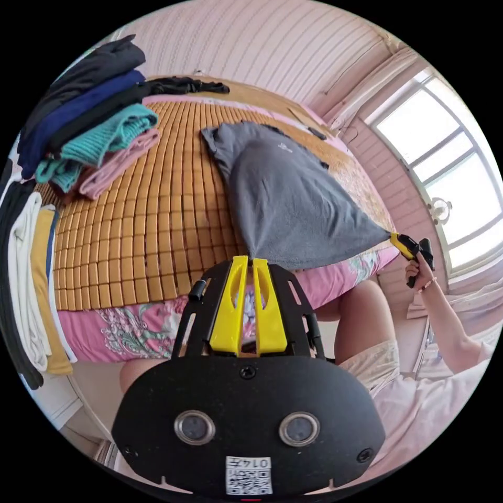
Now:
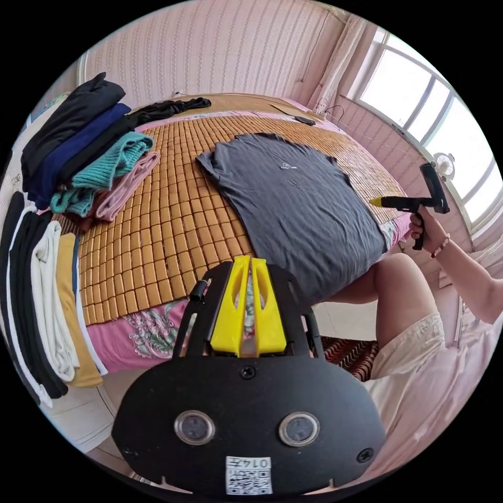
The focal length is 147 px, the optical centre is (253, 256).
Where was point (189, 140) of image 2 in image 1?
[196, 125]
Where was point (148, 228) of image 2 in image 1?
[131, 216]
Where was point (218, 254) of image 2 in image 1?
[203, 262]
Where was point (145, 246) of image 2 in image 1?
[125, 237]
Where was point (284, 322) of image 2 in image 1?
on the gripper
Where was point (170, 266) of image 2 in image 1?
[149, 265]
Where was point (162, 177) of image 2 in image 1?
[158, 160]
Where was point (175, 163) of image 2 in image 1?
[175, 148]
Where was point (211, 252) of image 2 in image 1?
[196, 258]
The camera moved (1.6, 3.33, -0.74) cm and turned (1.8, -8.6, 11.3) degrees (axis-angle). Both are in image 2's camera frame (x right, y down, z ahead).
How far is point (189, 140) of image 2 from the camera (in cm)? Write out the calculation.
Match in image 1: (196, 125)
Lens distortion: too large to triangulate
Depth by eye ≈ 39.4 cm
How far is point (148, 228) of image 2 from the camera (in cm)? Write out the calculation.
Match in image 1: (131, 216)
Lens distortion: too large to triangulate
Depth by eye ≈ 24.9 cm
